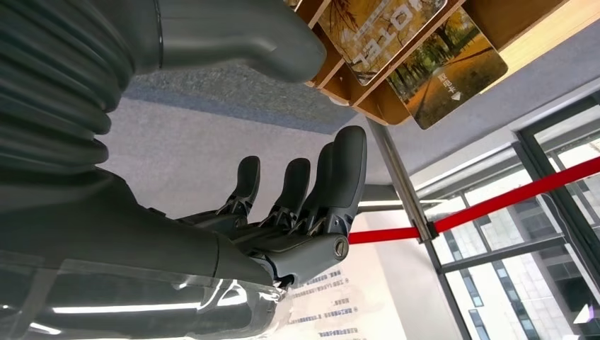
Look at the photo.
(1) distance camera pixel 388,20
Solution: 133 mm
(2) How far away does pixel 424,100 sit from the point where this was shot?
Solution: 168 mm
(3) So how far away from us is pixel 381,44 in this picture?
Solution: 139 mm
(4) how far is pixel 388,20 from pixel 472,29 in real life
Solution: 44 mm
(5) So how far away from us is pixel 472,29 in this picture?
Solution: 143 mm
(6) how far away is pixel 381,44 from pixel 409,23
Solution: 15 mm
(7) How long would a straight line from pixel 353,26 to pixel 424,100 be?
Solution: 58 mm
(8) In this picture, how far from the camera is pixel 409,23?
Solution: 128 mm
